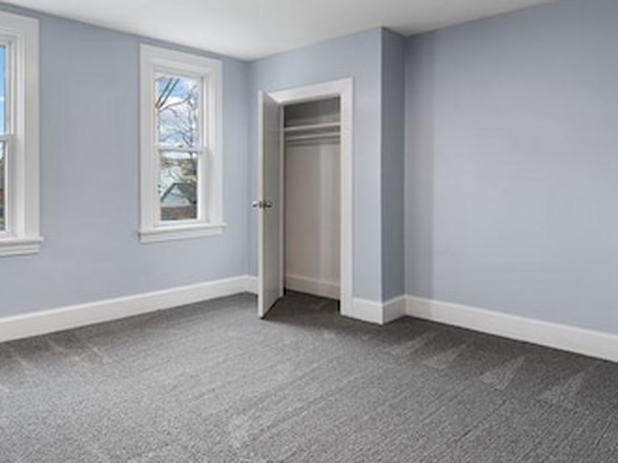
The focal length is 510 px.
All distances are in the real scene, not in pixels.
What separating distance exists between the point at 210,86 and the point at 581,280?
3.36 meters

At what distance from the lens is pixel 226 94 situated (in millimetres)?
4930

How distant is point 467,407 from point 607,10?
268cm

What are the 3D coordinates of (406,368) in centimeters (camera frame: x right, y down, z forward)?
(55, 82, 341)

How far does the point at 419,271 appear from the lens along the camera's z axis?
15.1 ft

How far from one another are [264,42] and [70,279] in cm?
263

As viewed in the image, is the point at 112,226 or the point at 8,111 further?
the point at 112,226

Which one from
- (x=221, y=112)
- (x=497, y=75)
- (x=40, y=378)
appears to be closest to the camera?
(x=40, y=378)

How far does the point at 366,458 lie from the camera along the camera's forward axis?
7.68 ft

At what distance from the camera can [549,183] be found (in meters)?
3.94

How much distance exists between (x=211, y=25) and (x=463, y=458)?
3.30 meters

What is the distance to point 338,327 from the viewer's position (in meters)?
4.24

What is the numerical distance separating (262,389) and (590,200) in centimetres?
251

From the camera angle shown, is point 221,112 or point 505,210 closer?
point 505,210

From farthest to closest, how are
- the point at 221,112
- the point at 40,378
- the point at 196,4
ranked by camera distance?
the point at 221,112 > the point at 196,4 > the point at 40,378

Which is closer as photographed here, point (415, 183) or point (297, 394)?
point (297, 394)

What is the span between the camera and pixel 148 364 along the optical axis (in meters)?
3.17

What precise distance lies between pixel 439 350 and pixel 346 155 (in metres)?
1.67

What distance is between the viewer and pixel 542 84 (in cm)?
390

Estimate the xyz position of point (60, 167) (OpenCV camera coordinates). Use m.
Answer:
(-1.89, -0.49, 3.61)

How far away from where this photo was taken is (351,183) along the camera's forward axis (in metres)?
4.46

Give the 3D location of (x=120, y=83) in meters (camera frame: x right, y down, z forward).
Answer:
(-1.56, -1.23, 3.96)

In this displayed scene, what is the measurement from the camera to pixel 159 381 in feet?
9.63
